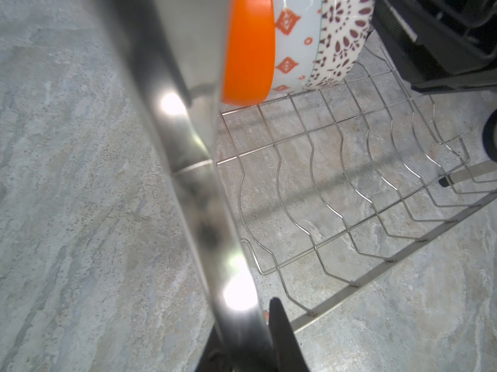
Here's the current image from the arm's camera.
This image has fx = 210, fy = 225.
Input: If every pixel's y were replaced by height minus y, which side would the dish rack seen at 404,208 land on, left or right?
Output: right
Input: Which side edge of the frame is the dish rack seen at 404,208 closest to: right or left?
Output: right
